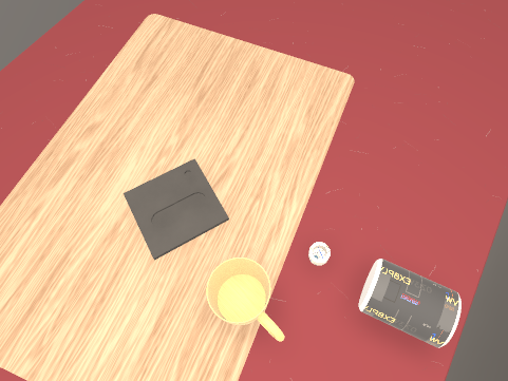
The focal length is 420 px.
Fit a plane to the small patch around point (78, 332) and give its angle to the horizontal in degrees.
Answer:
0
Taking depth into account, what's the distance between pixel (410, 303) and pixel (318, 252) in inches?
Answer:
5.8
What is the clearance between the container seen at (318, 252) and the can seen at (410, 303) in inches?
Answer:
2.3
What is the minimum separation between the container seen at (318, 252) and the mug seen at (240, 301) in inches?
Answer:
2.9
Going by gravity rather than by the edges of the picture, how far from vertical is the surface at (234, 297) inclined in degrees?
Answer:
90
